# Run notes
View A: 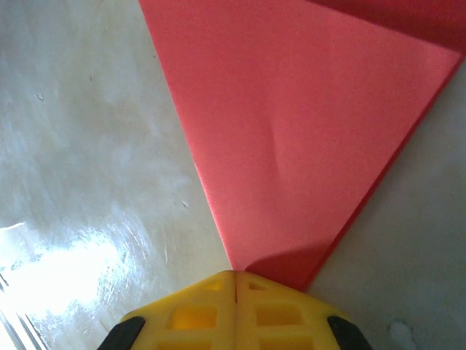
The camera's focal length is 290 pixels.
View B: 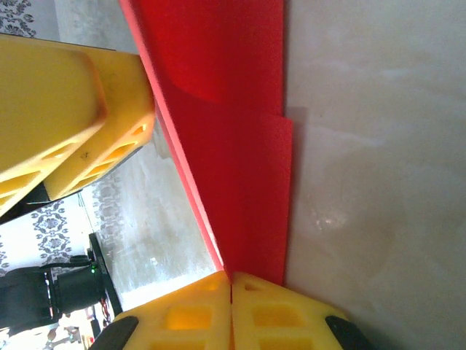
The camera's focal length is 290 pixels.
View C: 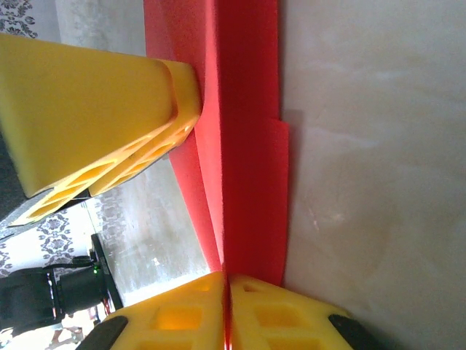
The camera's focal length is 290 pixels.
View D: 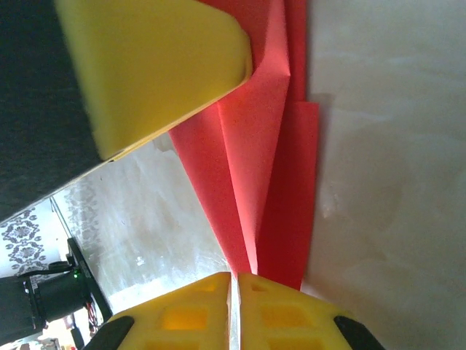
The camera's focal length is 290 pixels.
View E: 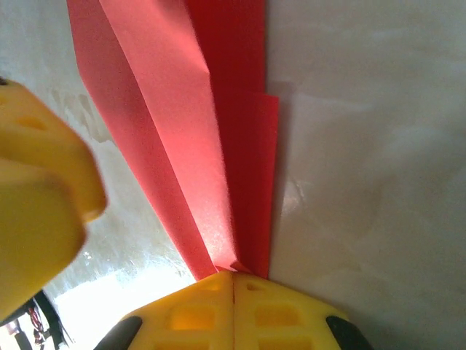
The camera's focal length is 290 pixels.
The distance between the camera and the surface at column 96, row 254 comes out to 18.3 cm.
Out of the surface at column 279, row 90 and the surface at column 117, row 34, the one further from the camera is the surface at column 117, row 34.
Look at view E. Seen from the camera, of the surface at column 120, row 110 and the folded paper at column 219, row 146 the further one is the surface at column 120, row 110.
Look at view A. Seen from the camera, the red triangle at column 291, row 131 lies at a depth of 7.2 cm.
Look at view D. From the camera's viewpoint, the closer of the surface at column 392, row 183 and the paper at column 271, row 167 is the surface at column 392, row 183.
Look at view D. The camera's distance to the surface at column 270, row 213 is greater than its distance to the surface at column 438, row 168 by 3.4 cm.
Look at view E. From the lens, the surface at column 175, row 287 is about 12.3 cm away.
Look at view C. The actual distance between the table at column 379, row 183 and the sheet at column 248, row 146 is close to 3.4 cm.
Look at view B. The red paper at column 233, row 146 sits 7.7 cm from the camera.
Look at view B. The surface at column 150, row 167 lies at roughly 17.7 cm from the camera.
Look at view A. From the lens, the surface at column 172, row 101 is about 9.6 cm away.
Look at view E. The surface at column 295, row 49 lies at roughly 6.0 cm from the camera.
